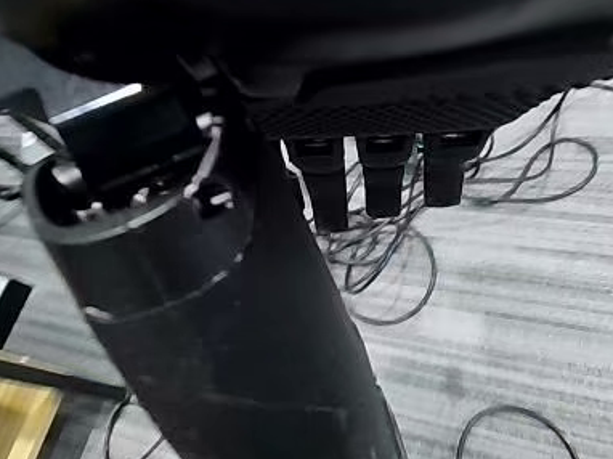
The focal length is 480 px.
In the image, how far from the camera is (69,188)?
0.231ft

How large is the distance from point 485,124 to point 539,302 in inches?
26.64

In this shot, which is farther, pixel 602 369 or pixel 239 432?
pixel 602 369

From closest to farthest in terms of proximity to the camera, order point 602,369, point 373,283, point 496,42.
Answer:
point 496,42 < point 602,369 < point 373,283

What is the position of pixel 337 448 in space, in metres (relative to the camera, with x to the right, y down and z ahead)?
(0.006, 0.044, 0.095)

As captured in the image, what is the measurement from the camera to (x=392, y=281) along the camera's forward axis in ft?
2.537

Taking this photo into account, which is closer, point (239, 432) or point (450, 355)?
point (239, 432)

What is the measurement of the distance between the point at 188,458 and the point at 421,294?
2.255 ft

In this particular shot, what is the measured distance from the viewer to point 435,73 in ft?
0.199

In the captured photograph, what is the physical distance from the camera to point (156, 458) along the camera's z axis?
2.563ft

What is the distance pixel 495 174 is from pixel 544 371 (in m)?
0.323

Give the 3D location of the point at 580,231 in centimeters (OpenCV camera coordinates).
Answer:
(40.1, 0.3, 69.9)

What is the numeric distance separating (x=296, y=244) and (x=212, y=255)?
0.017 metres

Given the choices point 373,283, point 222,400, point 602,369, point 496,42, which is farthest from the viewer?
point 373,283

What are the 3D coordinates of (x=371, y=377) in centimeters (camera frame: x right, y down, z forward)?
(1.4, 3.3, 10.6)

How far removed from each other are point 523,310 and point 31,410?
737mm

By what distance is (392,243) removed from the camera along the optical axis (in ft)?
2.629

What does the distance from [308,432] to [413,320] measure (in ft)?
2.194

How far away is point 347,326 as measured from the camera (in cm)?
9.8

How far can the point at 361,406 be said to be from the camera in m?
0.098

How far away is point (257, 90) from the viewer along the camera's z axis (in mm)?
64

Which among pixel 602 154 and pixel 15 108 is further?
pixel 602 154

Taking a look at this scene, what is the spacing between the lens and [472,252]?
0.745m
